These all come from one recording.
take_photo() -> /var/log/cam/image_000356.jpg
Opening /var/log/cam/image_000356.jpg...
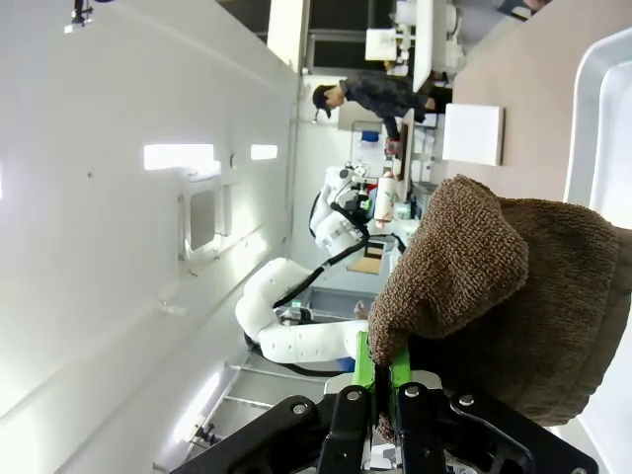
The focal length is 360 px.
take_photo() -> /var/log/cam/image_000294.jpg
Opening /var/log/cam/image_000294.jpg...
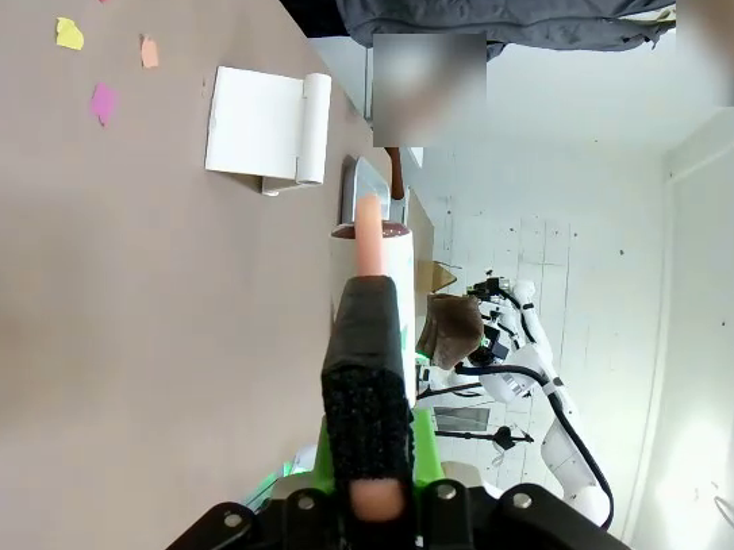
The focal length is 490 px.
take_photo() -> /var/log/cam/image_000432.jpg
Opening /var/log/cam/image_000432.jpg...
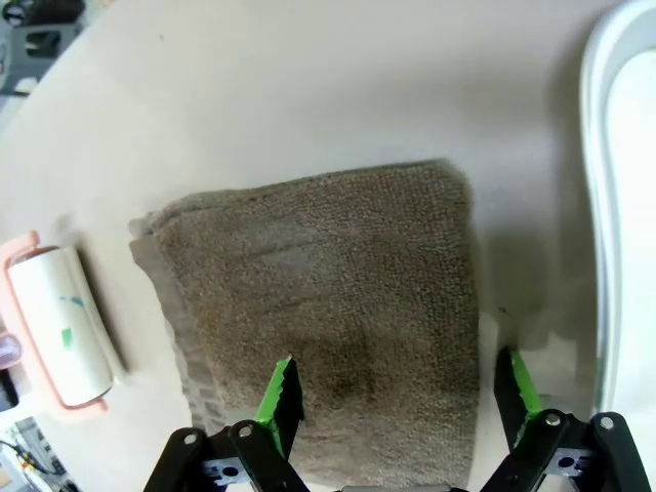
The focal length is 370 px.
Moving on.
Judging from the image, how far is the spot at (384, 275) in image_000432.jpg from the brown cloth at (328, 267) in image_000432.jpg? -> 0.02 m
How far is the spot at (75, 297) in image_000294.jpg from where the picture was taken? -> 0.28 m
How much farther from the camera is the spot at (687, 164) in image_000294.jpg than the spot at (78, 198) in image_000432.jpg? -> 2.75 m
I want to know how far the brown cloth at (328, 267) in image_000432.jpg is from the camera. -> 0.14 m
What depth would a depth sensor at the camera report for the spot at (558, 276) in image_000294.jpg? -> 3.80 m
